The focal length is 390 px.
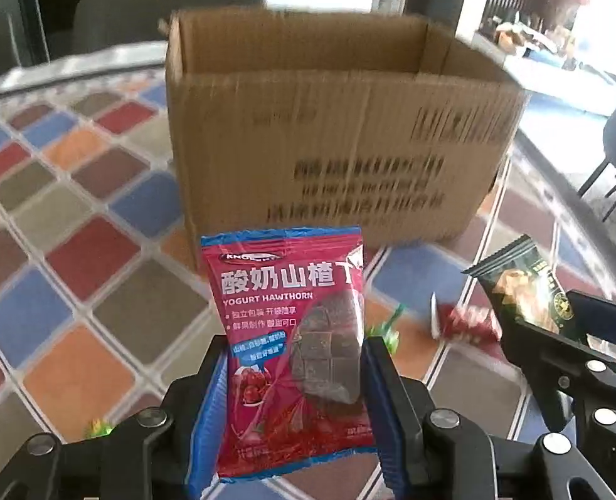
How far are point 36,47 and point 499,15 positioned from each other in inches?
103.62

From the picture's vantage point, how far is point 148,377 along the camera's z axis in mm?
222

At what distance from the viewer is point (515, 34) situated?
70.86 inches

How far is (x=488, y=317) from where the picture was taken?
25.5cm

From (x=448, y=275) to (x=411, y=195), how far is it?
8.2 cm

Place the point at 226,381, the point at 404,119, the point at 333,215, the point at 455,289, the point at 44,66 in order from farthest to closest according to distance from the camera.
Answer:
the point at 44,66 > the point at 455,289 > the point at 333,215 > the point at 404,119 > the point at 226,381

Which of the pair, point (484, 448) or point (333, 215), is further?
point (333, 215)

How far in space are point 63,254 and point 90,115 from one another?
23.2 centimetres

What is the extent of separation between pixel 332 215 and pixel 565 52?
270.2 centimetres

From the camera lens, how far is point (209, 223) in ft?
0.77

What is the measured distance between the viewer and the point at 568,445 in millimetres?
63

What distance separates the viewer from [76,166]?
0.34m

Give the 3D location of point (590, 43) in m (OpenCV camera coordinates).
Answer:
(2.225, -1.605, 2.080)

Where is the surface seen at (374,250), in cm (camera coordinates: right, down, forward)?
(5.3, 0.0, 30.9)

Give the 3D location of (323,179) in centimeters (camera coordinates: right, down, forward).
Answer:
(0.9, -4.3, 23.0)

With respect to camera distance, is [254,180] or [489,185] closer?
[254,180]

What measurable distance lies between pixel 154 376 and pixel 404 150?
0.694 ft

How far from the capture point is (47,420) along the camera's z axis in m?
0.19

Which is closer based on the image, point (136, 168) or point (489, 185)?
point (489, 185)

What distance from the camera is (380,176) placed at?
0.784 ft

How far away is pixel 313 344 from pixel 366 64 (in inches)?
11.41

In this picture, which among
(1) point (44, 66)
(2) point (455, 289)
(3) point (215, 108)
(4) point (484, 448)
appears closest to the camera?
(4) point (484, 448)

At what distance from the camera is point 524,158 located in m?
0.43
